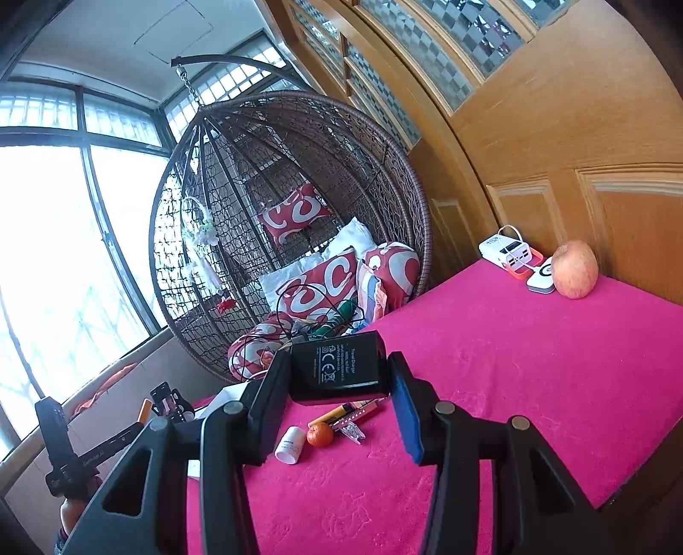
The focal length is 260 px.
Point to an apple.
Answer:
(574, 269)

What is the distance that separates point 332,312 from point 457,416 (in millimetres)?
964

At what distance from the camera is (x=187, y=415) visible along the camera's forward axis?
0.597 m

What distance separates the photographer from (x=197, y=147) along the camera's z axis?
0.809m

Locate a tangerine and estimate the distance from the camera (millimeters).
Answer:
[320,433], 342 millimeters

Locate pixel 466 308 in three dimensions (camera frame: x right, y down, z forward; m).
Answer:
(0.246, 0.037, 0.461)

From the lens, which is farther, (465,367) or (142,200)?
(142,200)

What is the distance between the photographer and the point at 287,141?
3.196 feet

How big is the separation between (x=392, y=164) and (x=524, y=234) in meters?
0.451

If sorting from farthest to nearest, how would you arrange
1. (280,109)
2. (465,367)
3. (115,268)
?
1. (115,268)
2. (280,109)
3. (465,367)

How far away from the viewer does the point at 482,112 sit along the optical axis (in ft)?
1.225

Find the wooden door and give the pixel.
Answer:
(598, 128)

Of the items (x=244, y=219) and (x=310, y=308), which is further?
(x=244, y=219)

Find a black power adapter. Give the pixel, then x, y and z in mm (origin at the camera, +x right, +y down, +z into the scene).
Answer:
(337,367), at (0, 33, 108)

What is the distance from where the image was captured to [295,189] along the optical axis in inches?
45.53

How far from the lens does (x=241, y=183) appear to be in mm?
1101

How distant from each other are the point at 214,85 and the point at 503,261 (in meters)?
2.506

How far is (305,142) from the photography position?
98.4 centimetres

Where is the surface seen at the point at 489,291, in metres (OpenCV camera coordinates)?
(0.297, 0.005, 0.457)

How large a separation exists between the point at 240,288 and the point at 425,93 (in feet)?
3.475

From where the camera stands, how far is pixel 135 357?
720mm

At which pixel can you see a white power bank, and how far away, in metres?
[508, 252], 0.447 metres

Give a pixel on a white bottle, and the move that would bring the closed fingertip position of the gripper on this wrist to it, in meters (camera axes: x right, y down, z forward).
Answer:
(291, 444), offset (-0.071, 0.198, 0.213)
